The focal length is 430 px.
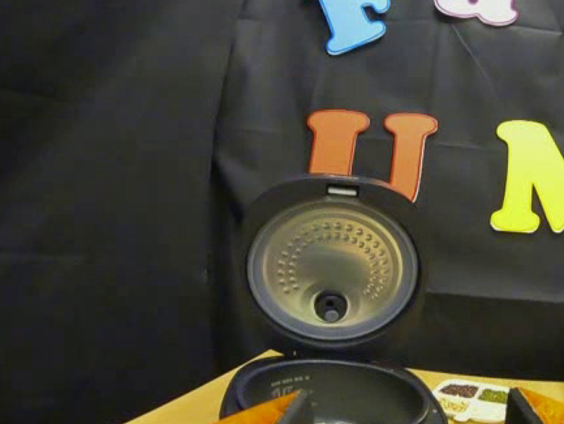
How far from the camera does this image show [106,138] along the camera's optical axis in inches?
34.60

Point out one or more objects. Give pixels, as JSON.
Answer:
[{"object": "rice cooker", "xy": [340, 422]}]

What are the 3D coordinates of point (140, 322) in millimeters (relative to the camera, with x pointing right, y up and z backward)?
(-369, -294, -958)

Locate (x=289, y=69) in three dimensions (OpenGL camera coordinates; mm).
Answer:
(0, 428, -1067)

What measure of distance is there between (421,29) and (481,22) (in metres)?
0.15

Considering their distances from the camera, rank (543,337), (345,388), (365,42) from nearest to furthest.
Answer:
1. (345,388)
2. (543,337)
3. (365,42)

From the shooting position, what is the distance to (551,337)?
0.74m

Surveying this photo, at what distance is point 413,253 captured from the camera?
425mm

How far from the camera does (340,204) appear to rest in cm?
43.3

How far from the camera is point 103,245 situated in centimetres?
89.3

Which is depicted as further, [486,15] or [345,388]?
[486,15]

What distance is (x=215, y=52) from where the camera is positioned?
106.4cm

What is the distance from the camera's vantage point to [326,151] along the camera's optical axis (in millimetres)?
999

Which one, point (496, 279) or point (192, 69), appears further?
point (192, 69)

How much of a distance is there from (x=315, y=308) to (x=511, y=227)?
1.843 ft

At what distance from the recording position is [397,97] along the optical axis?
94.3 cm

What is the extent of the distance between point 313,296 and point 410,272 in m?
0.13

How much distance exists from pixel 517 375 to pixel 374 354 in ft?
1.81
